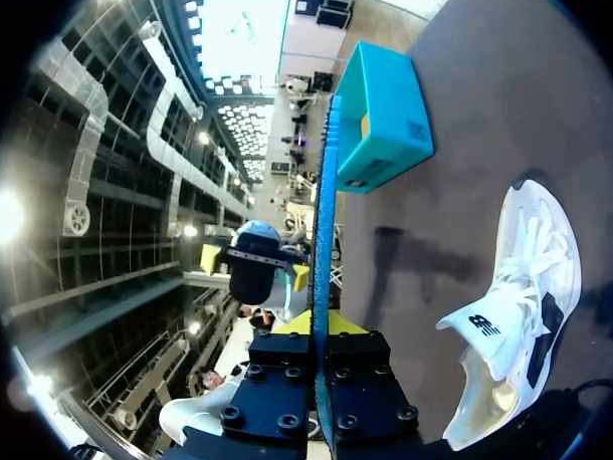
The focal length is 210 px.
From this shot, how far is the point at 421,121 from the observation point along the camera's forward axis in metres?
0.331

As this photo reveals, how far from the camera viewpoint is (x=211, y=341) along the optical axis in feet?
21.920

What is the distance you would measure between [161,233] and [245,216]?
10.587 feet

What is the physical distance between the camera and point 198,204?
22.456ft

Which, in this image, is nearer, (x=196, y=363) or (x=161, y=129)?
(x=161, y=129)

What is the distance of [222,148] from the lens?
7270 mm

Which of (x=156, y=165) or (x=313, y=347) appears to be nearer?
(x=313, y=347)

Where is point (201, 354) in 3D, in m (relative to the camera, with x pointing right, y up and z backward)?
(-3.951, -4.504, -6.114)

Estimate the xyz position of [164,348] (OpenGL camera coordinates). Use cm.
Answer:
(-420.5, -336.0, -439.8)

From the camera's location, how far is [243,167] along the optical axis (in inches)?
290.60

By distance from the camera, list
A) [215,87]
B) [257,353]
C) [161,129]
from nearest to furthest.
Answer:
[257,353] → [161,129] → [215,87]

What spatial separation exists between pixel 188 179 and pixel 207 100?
9.735 feet

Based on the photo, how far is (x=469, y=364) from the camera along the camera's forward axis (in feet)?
0.404

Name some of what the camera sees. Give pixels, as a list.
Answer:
- insole (328,207)

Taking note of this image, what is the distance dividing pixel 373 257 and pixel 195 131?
24.386ft

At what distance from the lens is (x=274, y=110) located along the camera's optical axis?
248.38 inches

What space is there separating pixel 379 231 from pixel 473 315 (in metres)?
0.496

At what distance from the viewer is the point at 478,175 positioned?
9.02 inches
